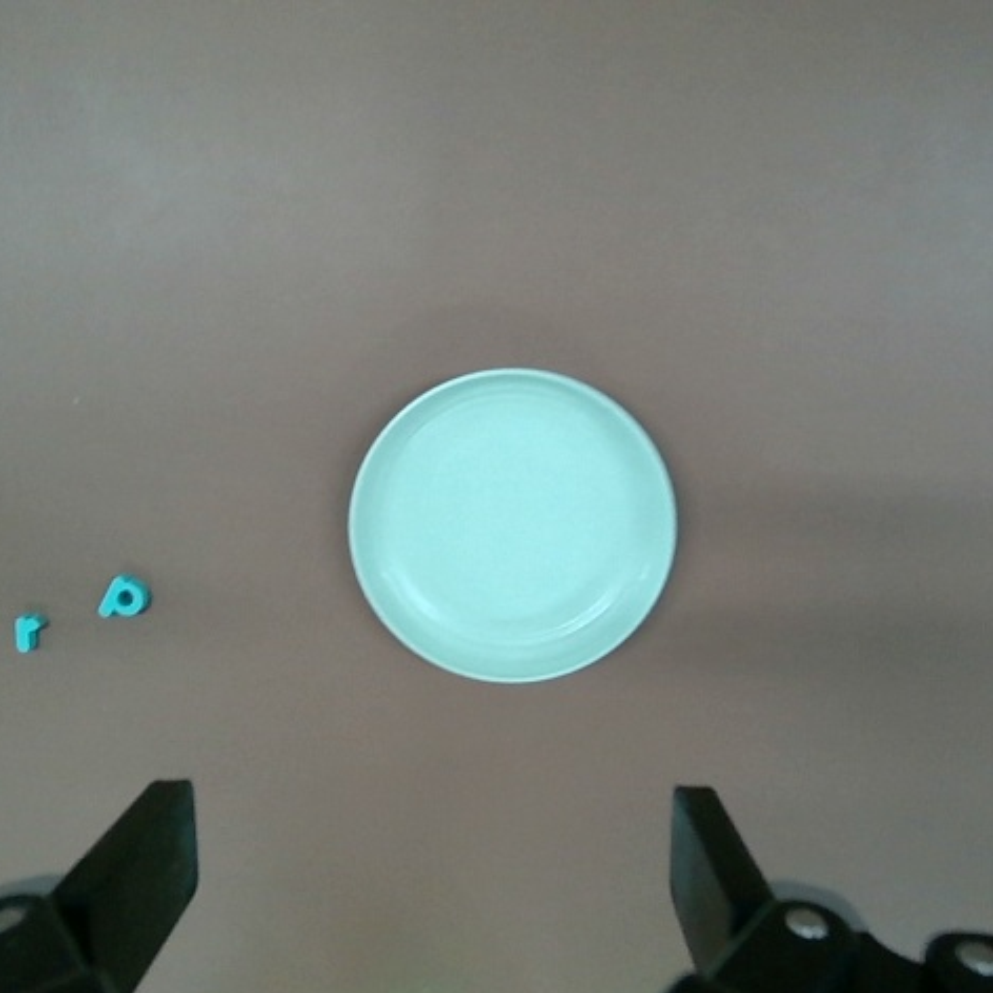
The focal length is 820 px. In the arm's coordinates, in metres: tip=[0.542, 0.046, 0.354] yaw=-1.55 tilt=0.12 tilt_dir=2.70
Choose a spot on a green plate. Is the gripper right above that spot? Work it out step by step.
Green plate: pixel (516, 510)
Spot straight below the gripper: (501, 479)
Offset right in the image: about 0.010 m
Offset up in the image: about -0.019 m
Image right, in the arm's axes = (cos(yaw), sin(yaw)) = (cos(-1.55), sin(-1.55)) = (0.021, -1.000)
Image up, in the arm's axes = (-sin(yaw), cos(yaw)) = (1.000, 0.021)
Move = offset right * image right + offset up * image up = 0.010 * (0.021, -1.000) + (-0.019) * (1.000, 0.021) = (-0.019, -0.010) m
New position = tip + move = (0.542, 0.046) + (-0.019, -0.010) = (0.523, 0.036) m
Length of the move = sqrt((-0.019)^2 + (-0.010)^2) = 0.021 m
Lined up (within 0.02 m)? 0.021 >= 0.02, so no
